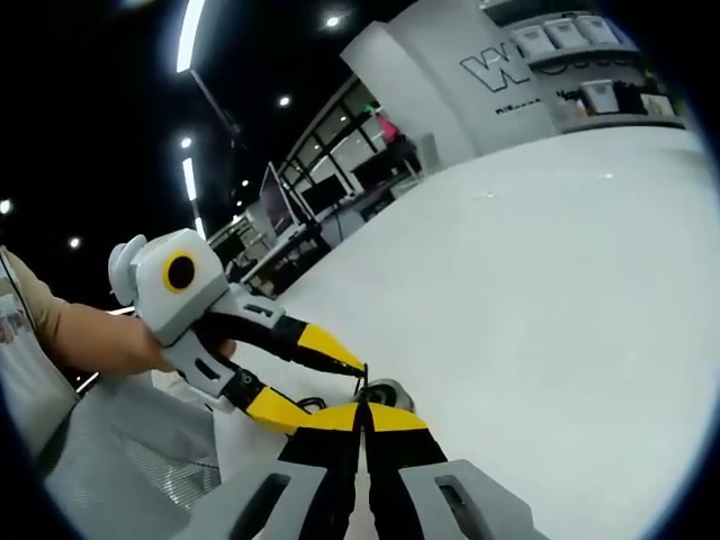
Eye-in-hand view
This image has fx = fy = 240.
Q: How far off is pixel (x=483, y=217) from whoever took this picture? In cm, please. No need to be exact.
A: 32
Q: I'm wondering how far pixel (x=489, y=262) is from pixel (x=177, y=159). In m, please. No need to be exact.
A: 3.25
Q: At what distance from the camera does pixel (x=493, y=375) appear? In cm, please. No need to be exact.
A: 13
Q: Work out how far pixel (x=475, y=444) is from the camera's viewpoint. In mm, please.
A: 95
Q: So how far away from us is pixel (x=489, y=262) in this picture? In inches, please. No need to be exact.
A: 9
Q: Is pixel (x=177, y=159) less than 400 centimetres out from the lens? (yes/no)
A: yes
